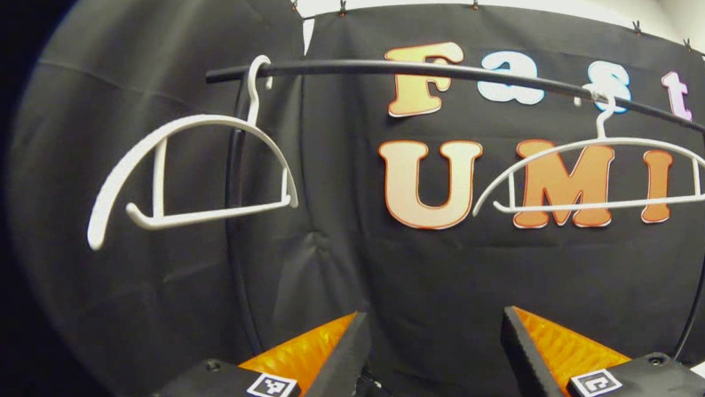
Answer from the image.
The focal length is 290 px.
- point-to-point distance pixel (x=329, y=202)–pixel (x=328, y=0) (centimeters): 107
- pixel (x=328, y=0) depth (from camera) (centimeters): 105
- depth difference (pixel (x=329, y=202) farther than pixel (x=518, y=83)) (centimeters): 72
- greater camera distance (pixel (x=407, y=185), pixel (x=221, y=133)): pixel (x=407, y=185)
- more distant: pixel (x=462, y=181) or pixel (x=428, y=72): pixel (x=462, y=181)
